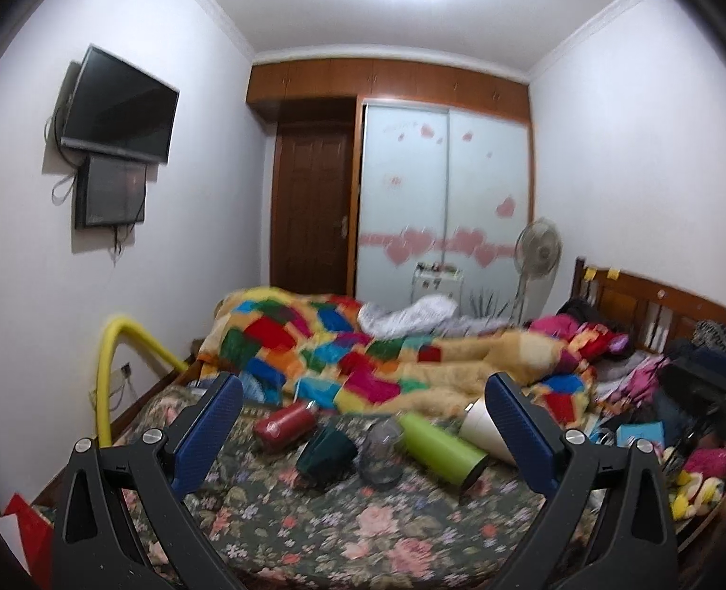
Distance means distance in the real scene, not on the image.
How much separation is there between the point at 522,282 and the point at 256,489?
7.125 ft

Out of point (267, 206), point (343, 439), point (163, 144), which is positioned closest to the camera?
point (343, 439)

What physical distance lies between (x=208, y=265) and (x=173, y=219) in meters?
0.54

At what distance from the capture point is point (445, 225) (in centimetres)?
222.9

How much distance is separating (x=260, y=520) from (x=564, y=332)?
1.50 m

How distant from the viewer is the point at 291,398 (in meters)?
0.72

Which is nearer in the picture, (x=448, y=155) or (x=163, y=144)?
(x=163, y=144)

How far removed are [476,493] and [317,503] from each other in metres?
0.24

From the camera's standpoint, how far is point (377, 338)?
1073mm

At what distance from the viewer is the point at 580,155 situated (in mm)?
1364

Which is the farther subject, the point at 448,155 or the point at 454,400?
the point at 448,155

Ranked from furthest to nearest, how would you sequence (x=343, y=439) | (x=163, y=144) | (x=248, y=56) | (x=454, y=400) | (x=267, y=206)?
1. (x=267, y=206)
2. (x=248, y=56)
3. (x=163, y=144)
4. (x=454, y=400)
5. (x=343, y=439)

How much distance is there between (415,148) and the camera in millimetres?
2103

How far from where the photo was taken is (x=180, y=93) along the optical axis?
1.14 metres

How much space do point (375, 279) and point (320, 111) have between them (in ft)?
5.56

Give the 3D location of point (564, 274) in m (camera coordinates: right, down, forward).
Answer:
(1.425, -0.142, 1.691)

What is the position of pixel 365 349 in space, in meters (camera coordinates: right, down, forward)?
(0.007, 0.190, 1.006)

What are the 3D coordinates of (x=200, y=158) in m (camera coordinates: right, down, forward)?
(-1.098, -0.917, 1.577)

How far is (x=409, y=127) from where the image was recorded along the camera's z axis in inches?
81.21

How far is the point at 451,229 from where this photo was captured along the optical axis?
2.23 m

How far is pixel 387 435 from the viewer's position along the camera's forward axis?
1.254 feet

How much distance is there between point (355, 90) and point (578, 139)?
5.794 ft

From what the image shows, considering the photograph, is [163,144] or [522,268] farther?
[522,268]
